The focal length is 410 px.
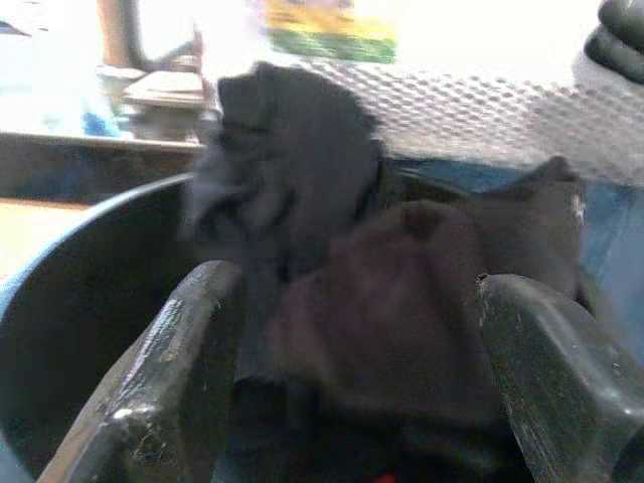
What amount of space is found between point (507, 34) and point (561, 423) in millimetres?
250

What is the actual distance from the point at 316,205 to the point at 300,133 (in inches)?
1.71

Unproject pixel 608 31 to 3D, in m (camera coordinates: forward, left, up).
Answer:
(0.157, -0.110, 0.083)

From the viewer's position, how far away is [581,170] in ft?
0.977

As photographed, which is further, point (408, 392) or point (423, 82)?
point (423, 82)

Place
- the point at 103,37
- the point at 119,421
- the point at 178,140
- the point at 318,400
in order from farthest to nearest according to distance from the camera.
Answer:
the point at 178,140
the point at 103,37
the point at 318,400
the point at 119,421

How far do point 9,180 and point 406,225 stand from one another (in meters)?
0.560

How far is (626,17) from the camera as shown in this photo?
0.496ft

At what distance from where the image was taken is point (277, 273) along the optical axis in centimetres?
26.5

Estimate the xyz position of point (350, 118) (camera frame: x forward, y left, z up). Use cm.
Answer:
(23.9, -1.5, 7.4)

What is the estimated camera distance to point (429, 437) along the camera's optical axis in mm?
182

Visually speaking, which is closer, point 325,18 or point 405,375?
point 405,375

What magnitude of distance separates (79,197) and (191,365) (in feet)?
1.881

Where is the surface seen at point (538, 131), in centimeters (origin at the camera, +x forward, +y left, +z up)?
(28.4, -15.1, 7.9)

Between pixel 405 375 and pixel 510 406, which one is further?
pixel 405 375

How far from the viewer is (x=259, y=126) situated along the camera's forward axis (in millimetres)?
233

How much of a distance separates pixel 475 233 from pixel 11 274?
22.6 centimetres

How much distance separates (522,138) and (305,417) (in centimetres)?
23.9

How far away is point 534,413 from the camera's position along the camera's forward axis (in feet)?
0.243

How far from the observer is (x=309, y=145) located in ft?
0.766

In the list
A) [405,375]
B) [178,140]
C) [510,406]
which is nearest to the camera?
[510,406]

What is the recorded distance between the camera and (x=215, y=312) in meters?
0.074

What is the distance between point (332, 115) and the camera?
0.235m
